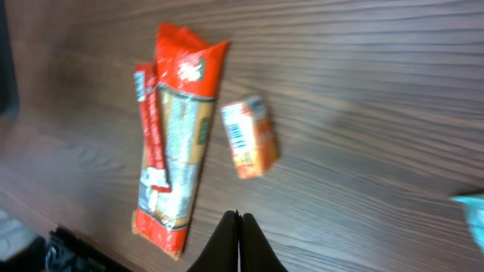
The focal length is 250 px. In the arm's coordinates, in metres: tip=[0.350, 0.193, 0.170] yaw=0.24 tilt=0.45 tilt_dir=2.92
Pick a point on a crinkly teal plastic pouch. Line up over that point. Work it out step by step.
Crinkly teal plastic pouch: pixel (473, 201)
Where the gripper would land: (309, 133)
Offset right in the picture ≈ 0.139 m
Offset up in the picture ≈ -0.044 m
Picture right, in the arm's axes = (cos(yaw), sin(yaw)) = (cos(0.24), sin(0.24)) = (0.971, 0.238)
Picture up, in the arm's axes = (-sin(yaw), cos(yaw)) = (-0.238, 0.971)
Move = offset right * picture right + offset up * picture up = 0.139 * (0.971, 0.238) + (-0.044) * (-0.238, 0.971) = (0.145, -0.010) m
Target = tip + move = (0.350, 0.193) + (0.145, -0.010) = (0.495, 0.183) m
Length of the move = sqrt(0.145^2 + (-0.010)^2) = 0.145 m
Lined up before the move (within 0.02 m)? 0.145 >= 0.02, so no
